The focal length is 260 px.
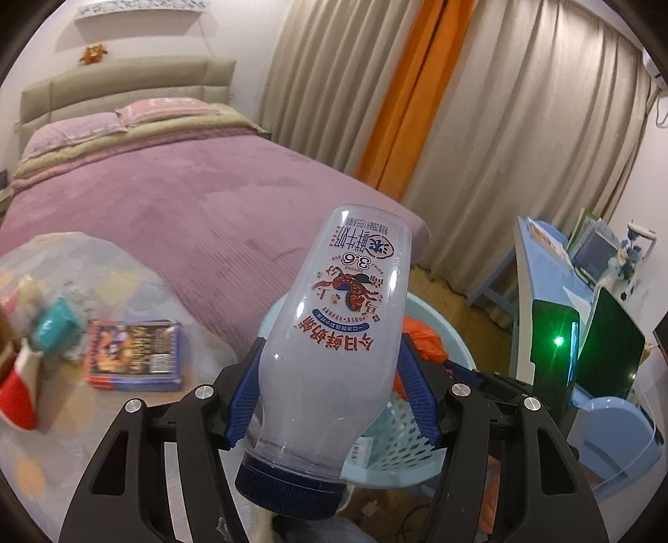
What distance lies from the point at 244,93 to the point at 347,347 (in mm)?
2752

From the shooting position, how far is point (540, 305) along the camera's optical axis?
0.379 ft

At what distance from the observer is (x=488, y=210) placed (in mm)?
1407

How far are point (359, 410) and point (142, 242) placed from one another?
66.3cm

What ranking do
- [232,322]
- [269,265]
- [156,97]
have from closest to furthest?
[232,322]
[269,265]
[156,97]

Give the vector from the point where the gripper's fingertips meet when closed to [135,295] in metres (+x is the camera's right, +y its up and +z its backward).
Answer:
(-0.199, 0.015, -0.071)

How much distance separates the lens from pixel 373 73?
141.2cm

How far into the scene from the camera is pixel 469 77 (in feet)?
3.548

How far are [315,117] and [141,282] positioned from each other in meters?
2.116

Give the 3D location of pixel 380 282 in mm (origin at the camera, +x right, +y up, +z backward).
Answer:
(20, -3, -114)

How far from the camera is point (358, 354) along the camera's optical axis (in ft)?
0.312

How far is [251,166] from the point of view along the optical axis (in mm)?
1064

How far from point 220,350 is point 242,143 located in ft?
4.934

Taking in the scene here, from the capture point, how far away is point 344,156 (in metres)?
1.841

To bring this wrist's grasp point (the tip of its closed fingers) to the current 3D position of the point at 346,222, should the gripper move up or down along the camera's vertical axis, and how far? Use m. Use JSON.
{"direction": "up", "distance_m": 0.064}

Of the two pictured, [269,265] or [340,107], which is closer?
[269,265]

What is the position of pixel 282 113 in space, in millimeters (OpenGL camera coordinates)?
(-488, 1529, -2035)

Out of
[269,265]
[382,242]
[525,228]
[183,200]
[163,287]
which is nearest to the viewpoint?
[382,242]

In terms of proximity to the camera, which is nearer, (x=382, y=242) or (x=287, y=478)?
(x=287, y=478)

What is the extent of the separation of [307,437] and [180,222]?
0.709 m

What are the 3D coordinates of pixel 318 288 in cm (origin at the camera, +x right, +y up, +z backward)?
(-0.7, -0.5, -11.1)

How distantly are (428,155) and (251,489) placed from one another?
5.881ft

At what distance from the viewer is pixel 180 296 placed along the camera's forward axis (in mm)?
442

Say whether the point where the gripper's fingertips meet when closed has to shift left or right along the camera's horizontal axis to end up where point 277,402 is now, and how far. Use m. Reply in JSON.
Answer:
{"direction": "left", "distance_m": 0.022}

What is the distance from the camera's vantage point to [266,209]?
785 millimetres

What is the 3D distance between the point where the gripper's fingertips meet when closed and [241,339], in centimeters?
35.1

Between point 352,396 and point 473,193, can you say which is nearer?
point 352,396
